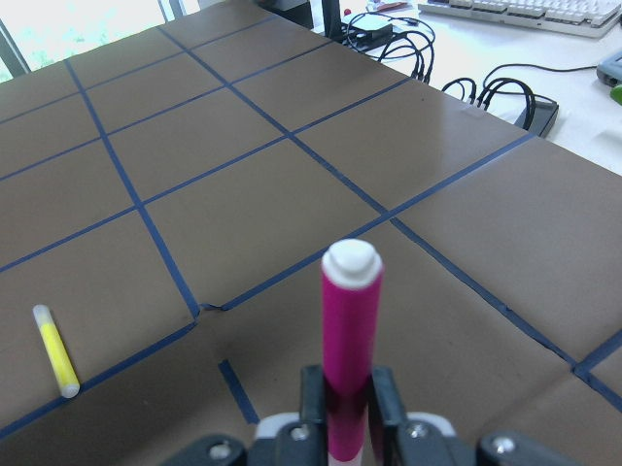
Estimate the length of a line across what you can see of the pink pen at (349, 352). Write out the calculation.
Real span ~ 1.4 cm
Endpoints: (324, 352), (372, 352)
Apparent span = 372 - 324 = 48 px
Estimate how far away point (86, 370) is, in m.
0.420
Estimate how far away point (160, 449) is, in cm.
35.3
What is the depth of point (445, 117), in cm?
63.3
